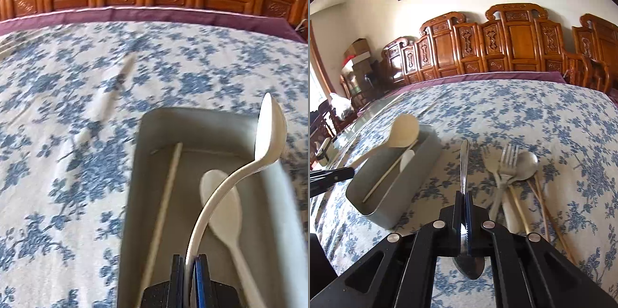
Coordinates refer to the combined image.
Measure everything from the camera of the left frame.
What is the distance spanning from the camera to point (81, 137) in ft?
0.98

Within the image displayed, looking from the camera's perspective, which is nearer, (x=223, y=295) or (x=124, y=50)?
(x=223, y=295)

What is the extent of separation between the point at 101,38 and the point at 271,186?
0.45 metres

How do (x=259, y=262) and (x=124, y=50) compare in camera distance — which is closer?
(x=259, y=262)

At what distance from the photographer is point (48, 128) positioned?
0.31 meters

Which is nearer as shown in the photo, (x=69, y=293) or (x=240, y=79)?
(x=69, y=293)

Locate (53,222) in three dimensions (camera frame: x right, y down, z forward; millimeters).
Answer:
(-91, 57, 225)

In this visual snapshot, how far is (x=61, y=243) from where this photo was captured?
211 millimetres

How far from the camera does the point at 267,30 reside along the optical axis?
3.070ft

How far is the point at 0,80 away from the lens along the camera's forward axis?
0.41 metres

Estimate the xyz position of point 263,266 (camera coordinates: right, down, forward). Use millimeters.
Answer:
(88, 90, 194)

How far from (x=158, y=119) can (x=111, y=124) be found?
8.4cm

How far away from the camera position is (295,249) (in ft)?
0.54

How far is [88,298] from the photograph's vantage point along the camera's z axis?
179mm

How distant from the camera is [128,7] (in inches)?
41.54

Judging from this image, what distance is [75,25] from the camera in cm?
58.3

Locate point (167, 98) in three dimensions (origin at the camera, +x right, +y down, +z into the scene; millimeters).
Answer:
(17, -74, 357)

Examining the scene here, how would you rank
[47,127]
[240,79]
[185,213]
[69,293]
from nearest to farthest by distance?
[69,293] → [185,213] → [47,127] → [240,79]

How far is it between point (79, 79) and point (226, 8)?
3.229 ft

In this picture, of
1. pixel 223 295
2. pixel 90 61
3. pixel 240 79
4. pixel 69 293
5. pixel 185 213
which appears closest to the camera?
pixel 223 295

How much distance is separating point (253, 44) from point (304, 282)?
508mm

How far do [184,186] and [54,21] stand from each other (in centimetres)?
103.5

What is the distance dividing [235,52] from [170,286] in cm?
48.2
